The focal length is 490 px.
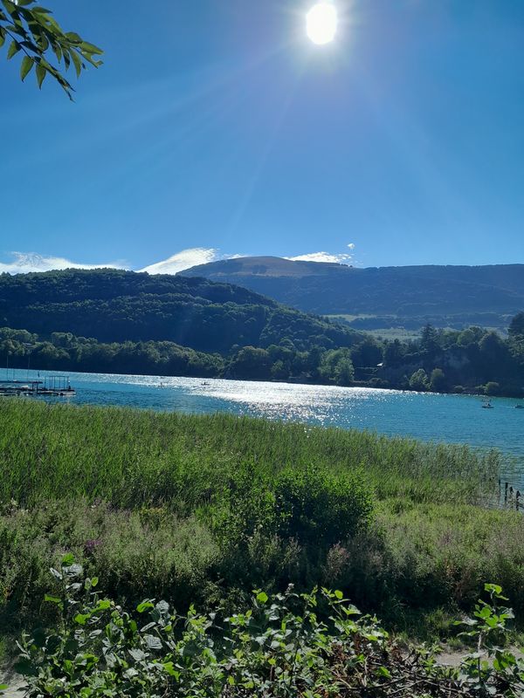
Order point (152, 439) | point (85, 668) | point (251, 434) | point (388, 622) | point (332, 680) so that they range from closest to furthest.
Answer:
point (85, 668) → point (332, 680) → point (388, 622) → point (152, 439) → point (251, 434)

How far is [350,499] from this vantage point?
8.99m

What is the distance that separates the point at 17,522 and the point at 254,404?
68163mm

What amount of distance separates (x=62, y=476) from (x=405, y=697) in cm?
1021

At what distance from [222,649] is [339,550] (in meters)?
3.02

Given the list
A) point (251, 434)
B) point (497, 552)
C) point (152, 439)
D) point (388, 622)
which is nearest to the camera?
point (388, 622)

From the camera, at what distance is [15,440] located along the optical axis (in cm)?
1382

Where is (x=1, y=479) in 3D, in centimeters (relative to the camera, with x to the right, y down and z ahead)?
(-571, 286, 1071)

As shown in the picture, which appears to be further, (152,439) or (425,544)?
(152,439)

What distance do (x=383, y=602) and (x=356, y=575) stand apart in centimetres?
50

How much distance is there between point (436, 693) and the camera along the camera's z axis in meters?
3.20

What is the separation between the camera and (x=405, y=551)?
25.8ft

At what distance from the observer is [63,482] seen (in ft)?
37.2

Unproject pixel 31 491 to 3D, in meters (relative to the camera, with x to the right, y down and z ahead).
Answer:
(-5.11, 3.16, 10.82)

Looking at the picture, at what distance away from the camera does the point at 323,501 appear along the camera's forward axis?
349 inches

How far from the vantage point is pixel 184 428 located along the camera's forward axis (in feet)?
73.5

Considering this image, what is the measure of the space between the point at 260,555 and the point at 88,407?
2096cm

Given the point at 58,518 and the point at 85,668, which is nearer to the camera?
the point at 85,668

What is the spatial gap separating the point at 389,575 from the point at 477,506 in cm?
989

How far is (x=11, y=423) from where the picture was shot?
52.8 feet

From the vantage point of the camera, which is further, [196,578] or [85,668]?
[196,578]

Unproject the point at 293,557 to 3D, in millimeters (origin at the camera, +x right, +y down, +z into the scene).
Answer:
(467, 3153, 7375)

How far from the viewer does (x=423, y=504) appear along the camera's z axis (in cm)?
1424
